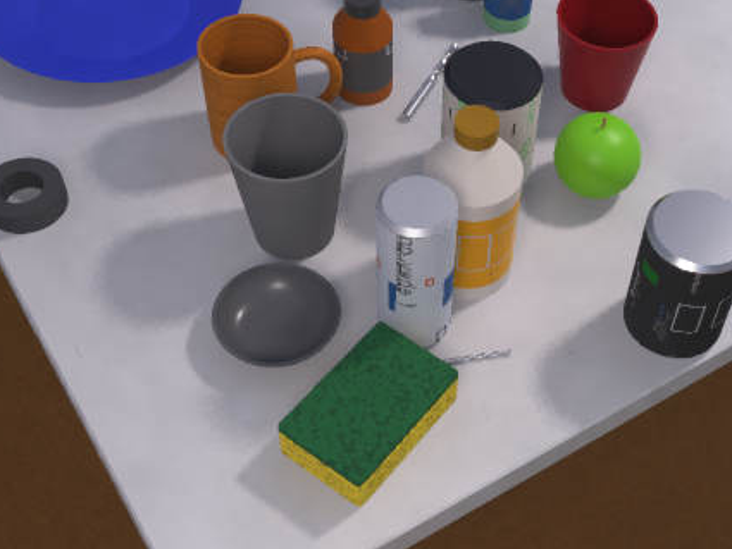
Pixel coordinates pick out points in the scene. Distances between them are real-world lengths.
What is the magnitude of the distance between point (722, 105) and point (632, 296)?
10.38 inches

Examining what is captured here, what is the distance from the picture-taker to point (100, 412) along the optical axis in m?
0.835

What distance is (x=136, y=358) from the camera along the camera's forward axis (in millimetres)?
861

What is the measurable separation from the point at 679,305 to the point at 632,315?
54 millimetres

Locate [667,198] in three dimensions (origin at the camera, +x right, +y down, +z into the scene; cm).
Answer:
(20.5, -5.2, 79.9)

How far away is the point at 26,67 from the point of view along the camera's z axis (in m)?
1.005

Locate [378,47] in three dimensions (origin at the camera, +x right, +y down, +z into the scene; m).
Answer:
(0.010, -0.182, 0.962)

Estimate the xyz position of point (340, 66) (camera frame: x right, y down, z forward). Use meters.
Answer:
(-0.020, -0.164, 0.948)

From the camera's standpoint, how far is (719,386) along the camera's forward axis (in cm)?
165.1

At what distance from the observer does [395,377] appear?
0.805 m

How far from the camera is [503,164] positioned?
80.0 cm

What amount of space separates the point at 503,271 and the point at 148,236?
0.269 meters

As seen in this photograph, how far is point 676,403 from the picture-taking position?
163.6cm

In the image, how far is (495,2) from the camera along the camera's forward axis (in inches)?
41.05

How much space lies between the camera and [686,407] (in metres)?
1.632

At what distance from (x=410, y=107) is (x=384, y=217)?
0.839 ft
